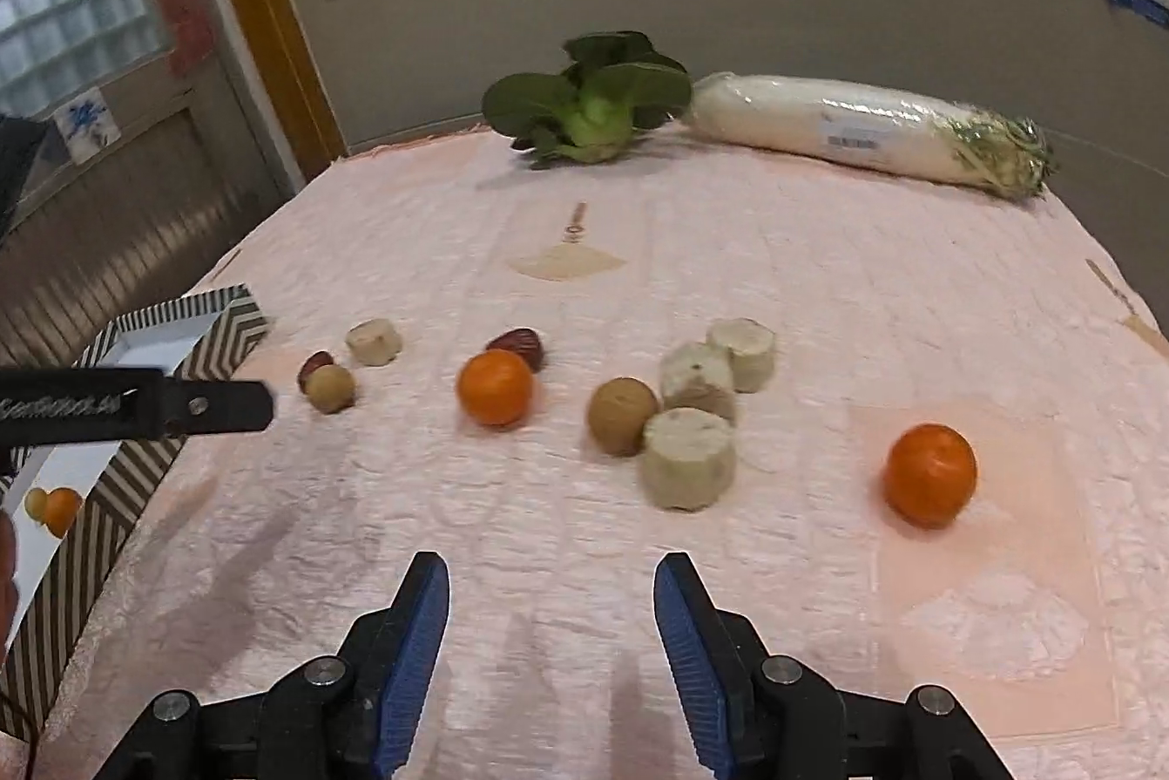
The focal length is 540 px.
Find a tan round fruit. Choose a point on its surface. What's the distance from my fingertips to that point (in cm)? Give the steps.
Where the fingertips would meet: at (546, 579), depth ~ 12.9 cm
Tan round fruit: at (623, 404), depth ~ 19.3 cm
Ahead = object depth - fingertip depth = 19.3 - 12.9 = 6.4 cm
Right of the fingertips ~ 2.8 cm
Down from the fingertips ~ -4.6 cm
Distance = sqrt(ahead**2 + right**2 + down**2) = sqrt(6.4**2 + 2.8**2 + (-4.6)**2) = 8.4 cm
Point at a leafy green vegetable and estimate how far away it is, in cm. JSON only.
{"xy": [618, 90], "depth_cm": 36.7}
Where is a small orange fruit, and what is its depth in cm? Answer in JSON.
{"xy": [932, 471], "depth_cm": 13.8}
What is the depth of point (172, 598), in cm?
20.0
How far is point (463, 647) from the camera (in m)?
0.164
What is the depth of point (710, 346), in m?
0.201
